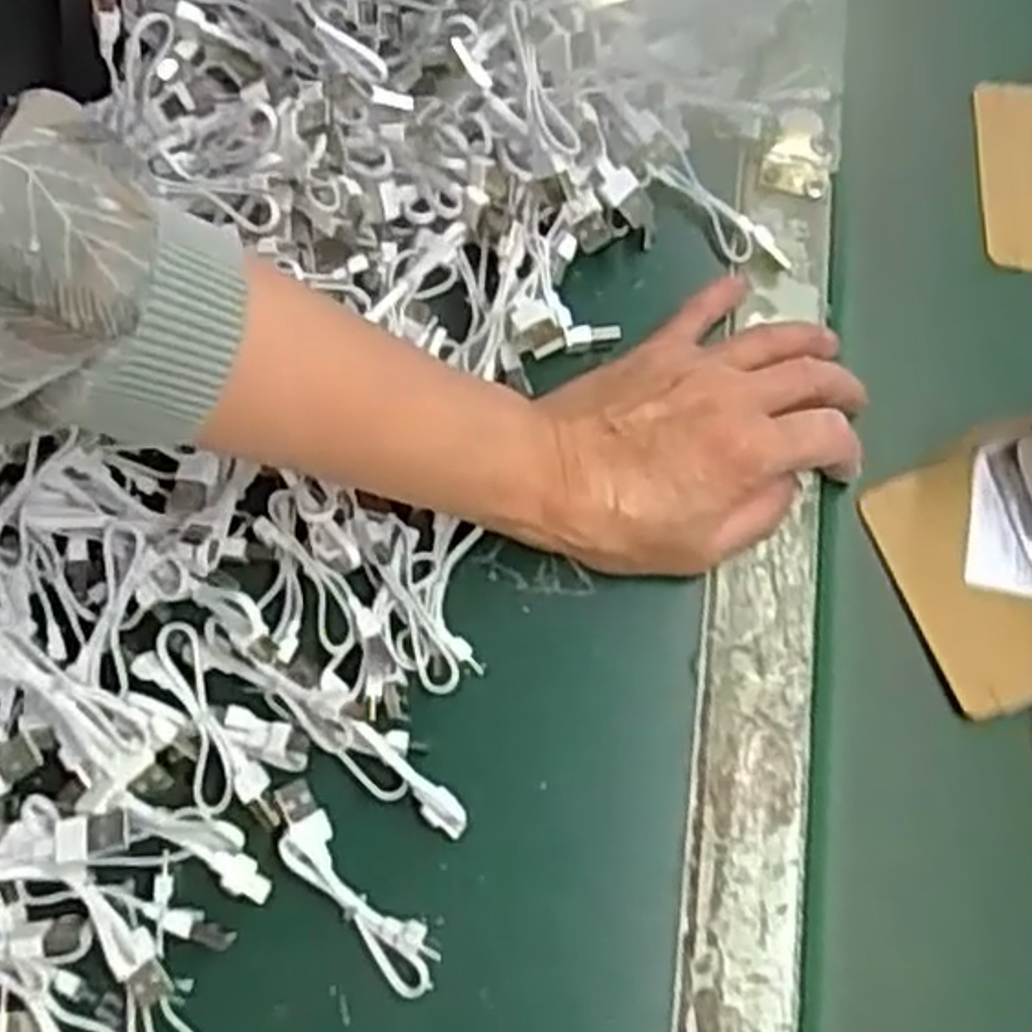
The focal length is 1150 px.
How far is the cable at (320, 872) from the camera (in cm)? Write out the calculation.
Opposite edges: (273, 799), (432, 987)
Real size ≈ 8.2 cm
Apparent size = √((432 - 273)² + (987 - 799)²) = 246 px
Depth = focal length · real size / apparent size = 1150 · 8.2 / 246 = 38.3 cm
